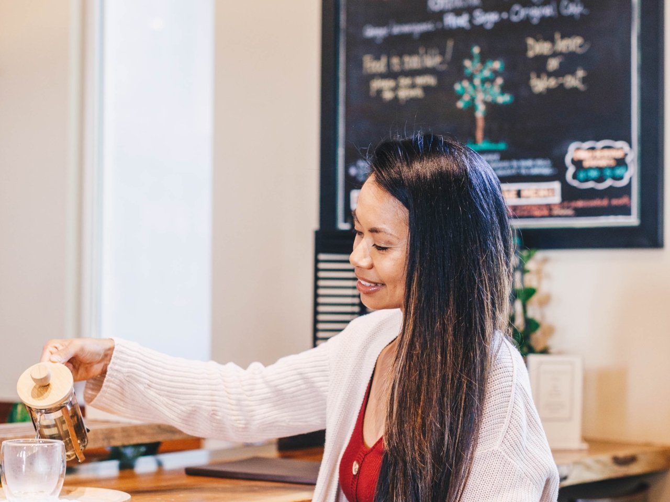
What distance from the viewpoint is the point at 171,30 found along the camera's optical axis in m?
3.52

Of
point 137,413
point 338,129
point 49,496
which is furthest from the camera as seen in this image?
point 338,129

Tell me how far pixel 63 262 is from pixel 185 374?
2.04 meters

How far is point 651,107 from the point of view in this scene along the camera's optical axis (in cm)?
237

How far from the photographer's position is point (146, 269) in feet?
11.5

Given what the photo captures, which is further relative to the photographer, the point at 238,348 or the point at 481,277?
the point at 238,348

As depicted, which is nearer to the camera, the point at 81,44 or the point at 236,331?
the point at 236,331

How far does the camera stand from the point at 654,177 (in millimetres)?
2354

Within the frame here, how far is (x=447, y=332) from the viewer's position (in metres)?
1.46

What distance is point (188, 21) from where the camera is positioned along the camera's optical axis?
347 cm

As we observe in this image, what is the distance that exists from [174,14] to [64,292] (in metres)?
1.15

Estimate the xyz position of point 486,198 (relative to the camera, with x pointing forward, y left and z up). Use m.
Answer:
(1.49, -0.25, 0.08)

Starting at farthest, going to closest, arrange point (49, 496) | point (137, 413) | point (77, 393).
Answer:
point (77, 393)
point (137, 413)
point (49, 496)

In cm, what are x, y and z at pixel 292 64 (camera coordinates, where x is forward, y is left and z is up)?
(293, 14, 59)

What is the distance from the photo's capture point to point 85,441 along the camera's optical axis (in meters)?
1.52

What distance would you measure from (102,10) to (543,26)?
185 centimetres

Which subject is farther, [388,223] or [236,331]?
[236,331]

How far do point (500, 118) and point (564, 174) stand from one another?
0.81 ft

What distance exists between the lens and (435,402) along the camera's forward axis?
1436 mm

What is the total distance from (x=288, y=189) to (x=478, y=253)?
1508 mm

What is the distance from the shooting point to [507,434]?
140 centimetres

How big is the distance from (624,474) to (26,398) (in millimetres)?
1405

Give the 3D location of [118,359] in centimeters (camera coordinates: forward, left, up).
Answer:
(164, 39, -19)
